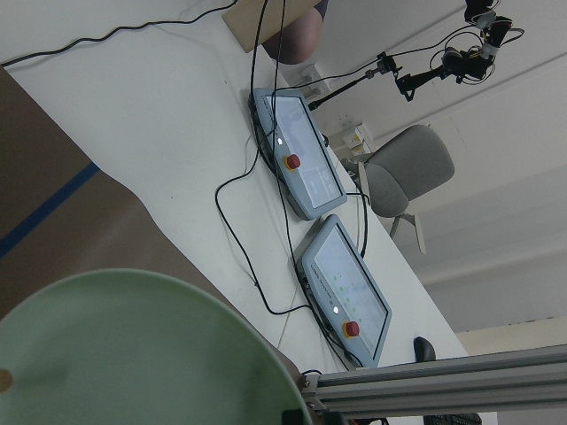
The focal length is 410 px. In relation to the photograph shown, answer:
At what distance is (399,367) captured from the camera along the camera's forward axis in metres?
0.48

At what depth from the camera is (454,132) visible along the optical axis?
2218mm

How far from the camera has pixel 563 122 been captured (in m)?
2.04

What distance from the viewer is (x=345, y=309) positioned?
842 millimetres

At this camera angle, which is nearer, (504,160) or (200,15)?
(200,15)

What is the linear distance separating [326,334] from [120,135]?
52.0 cm

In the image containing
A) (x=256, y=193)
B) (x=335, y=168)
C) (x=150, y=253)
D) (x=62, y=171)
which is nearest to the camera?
(x=62, y=171)

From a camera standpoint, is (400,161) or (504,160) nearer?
(400,161)

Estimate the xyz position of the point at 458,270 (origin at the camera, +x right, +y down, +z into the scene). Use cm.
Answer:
(100.7, 32.4, 236.9)

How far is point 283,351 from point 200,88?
488 millimetres

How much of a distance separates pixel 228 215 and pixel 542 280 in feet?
6.71

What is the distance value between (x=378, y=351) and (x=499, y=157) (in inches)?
69.59

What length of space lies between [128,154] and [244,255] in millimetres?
248

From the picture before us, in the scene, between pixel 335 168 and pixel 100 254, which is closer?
pixel 100 254

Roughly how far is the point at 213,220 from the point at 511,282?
2085 mm

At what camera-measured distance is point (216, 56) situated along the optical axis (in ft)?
2.69

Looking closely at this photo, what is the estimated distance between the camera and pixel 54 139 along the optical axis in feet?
1.24

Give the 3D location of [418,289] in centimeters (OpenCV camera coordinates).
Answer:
(42.7, 23.7, 130.0)

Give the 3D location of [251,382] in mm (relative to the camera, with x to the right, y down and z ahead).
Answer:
(-17, 87, 212)

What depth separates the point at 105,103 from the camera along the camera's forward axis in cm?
56.8

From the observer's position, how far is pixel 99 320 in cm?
21.2

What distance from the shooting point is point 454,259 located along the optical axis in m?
2.47

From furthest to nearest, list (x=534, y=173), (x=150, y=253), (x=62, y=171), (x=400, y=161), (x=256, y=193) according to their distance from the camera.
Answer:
(x=534, y=173)
(x=400, y=161)
(x=256, y=193)
(x=150, y=253)
(x=62, y=171)
